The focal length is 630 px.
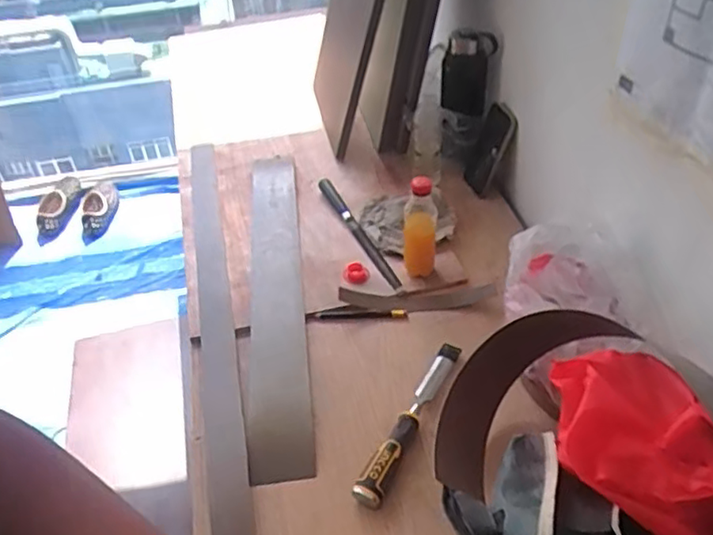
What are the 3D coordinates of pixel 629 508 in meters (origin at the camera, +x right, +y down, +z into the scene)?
(0.267, 0.235, 0.620)

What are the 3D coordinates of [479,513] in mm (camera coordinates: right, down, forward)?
(128, 255, 657)

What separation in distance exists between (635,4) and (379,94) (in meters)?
0.583

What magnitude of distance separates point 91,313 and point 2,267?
0.460 meters

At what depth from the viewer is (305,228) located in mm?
1216

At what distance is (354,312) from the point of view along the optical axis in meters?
1.002

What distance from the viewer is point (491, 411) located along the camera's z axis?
0.831 m

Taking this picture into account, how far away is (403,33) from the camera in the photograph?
3.722ft

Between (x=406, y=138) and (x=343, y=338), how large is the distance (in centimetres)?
48.5

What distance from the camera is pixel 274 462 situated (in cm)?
82.0

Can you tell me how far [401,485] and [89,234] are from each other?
1810 mm

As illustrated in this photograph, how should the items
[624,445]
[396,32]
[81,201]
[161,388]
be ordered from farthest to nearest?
1. [81,201]
2. [161,388]
3. [396,32]
4. [624,445]

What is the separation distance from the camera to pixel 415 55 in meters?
1.173

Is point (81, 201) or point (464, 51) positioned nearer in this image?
point (464, 51)

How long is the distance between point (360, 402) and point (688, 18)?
59.8 centimetres

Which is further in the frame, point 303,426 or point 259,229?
point 259,229

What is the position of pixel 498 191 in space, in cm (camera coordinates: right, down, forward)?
(26.3, -14.1, 117.1)

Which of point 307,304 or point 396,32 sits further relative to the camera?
point 396,32

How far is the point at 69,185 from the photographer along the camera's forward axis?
2355 mm

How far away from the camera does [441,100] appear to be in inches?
46.97

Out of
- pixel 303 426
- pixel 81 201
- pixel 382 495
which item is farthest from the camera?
pixel 81 201

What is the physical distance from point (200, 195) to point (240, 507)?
2.148 ft

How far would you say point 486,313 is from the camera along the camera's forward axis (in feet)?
3.156
